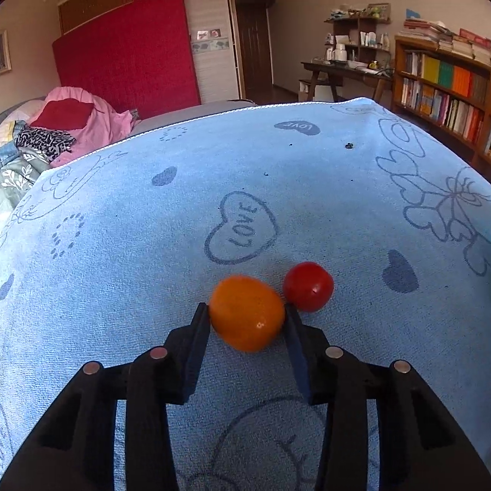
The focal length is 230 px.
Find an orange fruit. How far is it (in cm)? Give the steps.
Position in the image: (245, 309)
Edge pixels: (213, 291), (277, 334)
Size in the image = sqrt((277 - 213)^2 + (334 - 291)^2) = 77 px
Real size ≈ 3.8 cm
Depth = focal length * real size / size in the image = 230 * 3.8 / 77 = 11.4 cm
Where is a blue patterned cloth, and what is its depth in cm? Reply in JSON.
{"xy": [107, 258], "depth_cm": 16.8}
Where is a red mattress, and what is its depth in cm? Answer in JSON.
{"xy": [146, 70], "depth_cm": 195.2}
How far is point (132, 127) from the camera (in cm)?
159.7
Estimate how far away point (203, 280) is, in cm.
15.1
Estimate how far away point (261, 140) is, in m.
0.287
